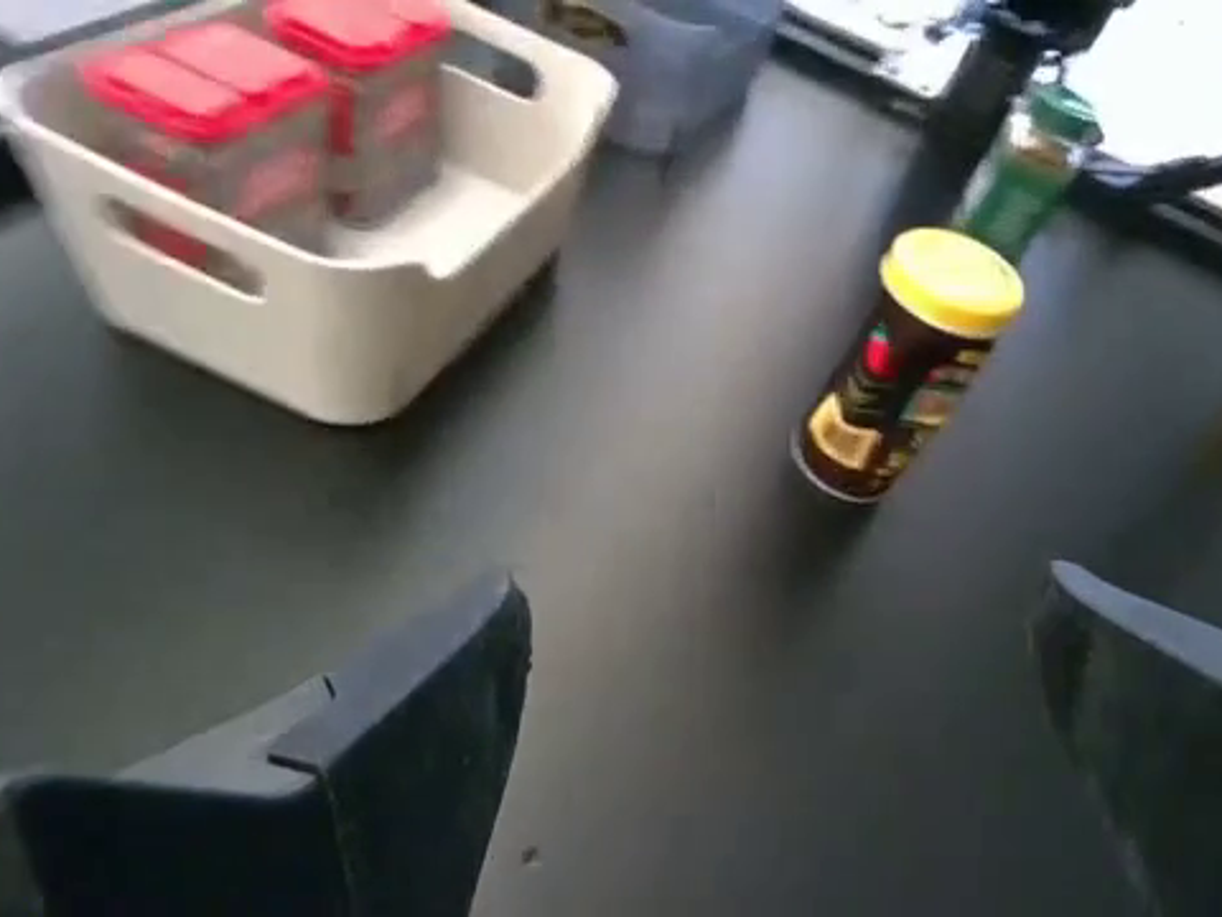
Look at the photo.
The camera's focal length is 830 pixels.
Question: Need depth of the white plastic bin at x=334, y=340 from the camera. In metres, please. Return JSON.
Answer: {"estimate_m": 0.271}

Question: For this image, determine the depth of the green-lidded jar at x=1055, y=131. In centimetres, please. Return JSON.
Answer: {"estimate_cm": 45.3}

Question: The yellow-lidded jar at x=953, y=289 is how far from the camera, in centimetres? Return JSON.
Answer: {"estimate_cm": 28.4}

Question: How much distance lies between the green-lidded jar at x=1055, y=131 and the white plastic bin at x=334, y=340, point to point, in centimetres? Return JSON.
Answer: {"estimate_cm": 39.2}

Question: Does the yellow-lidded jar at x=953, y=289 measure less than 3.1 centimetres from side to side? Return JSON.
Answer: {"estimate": false}

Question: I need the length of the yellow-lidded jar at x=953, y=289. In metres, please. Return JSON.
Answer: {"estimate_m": 0.116}

